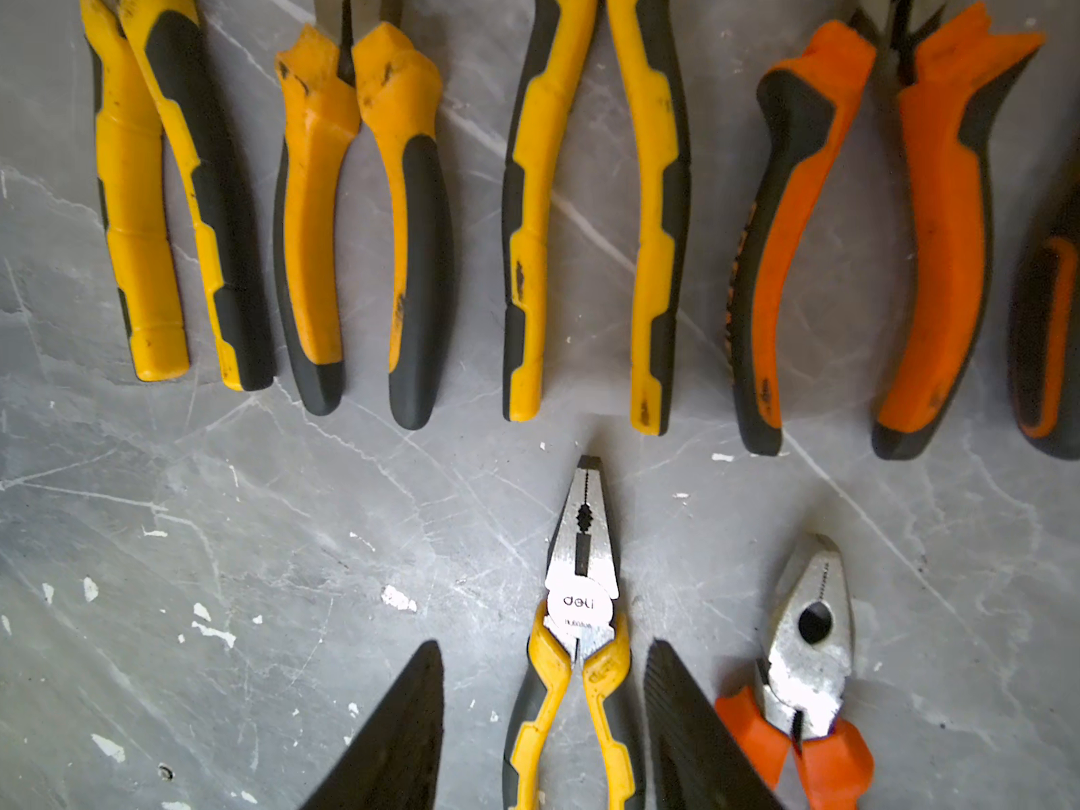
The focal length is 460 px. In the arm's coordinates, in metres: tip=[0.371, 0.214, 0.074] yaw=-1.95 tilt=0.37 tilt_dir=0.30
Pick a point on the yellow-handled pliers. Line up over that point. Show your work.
Yellow-handled pliers: pixel (154, 86)
Where the gripper would land: (574, 547)
Gap right in the picture ≈ -0.135 m
Gap up in the picture ≈ 0.133 m
Picture right, in the arm's axes = (cos(yaw), sin(yaw)) = (cos(-1.95), sin(-1.95)) = (-0.370, -0.929)
Picture up, in the arm's axes = (-sin(yaw), cos(yaw)) = (0.929, -0.370)
Move = gap right * picture right + gap up * picture up = -0.135 * (-0.370, -0.929) + 0.133 * (0.929, -0.370) = (0.174, 0.076) m
New position = tip + move = (0.371, 0.214) + (0.174, 0.076) = (0.545, 0.290) m
Distance to move = sqrt(0.174^2 + 0.076^2) = 0.190 m
Lined up already (within 0.02 m)? 0.190 >= 0.02, so no
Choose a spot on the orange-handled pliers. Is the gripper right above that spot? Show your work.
Orange-handled pliers: pixel (779, 715)
Where the gripper would land: (574, 547)
Gap right in the picture ≈ 0.063 m
Gap up in the picture ≈ -0.043 m
Picture right, in the arm's axes = (cos(yaw), sin(yaw)) = (cos(-1.95), sin(-1.95)) = (-0.370, -0.929)
Picture up, in the arm's axes = (-sin(yaw), cos(yaw)) = (0.929, -0.370)
Move = gap right * picture right + gap up * picture up = 0.063 * (-0.370, -0.929) + (-0.043) * (0.929, -0.370) = (-0.063, -0.043) m
New position = tip + move = (0.371, 0.214) + (-0.063, -0.043) = (0.308, 0.171) m
Distance to move = sqrt((-0.063)^2 + (-0.043)^2) = 0.076 m
Lined up (within 0.02 m)? 0.076 >= 0.02, so no
